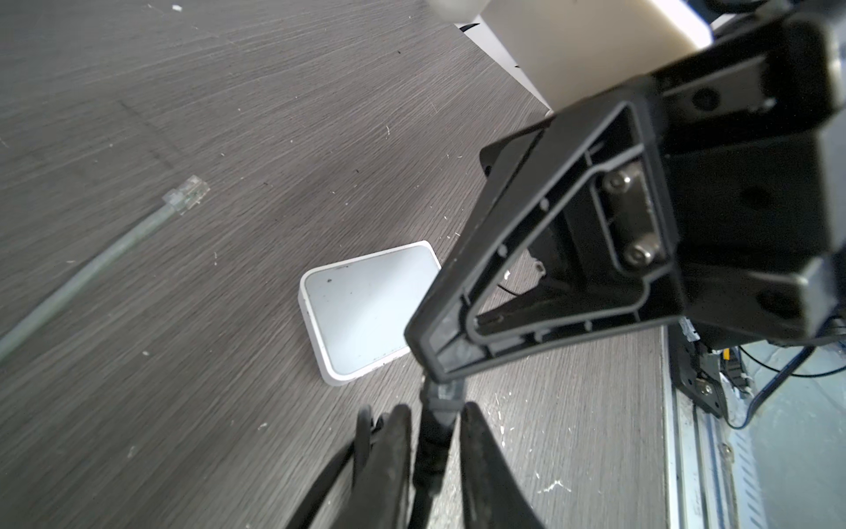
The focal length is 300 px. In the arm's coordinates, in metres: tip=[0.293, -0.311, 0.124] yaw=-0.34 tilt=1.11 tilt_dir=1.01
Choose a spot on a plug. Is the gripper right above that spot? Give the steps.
Plug: at (446, 391)
Going straight down, the gripper lands at: (430, 423)
Offset right in the image ≈ -0.005 m, after correcting for the viewing angle (in raw pixels, the point is right of the landing spot)
Offset up in the image ≈ 0.005 m
Image right, in the arm's axes = (cos(yaw), sin(yaw)) = (cos(-0.34), sin(-0.34)) = (0.943, -0.333)
Image up, in the arm's axes = (-sin(yaw), cos(yaw)) = (0.333, 0.943)
Move = offset right × image right + offset up × image up = -0.005 × (0.943, -0.333) + 0.005 × (0.333, 0.943) = (-0.003, 0.006) m
Target = tip + move = (0.293, -0.311) + (-0.003, 0.006) = (0.290, -0.305) m
Distance to move = √((-0.003)² + 0.006²) = 0.007 m
Lined up (within 0.02 m)? 0.007 < 0.02, so yes
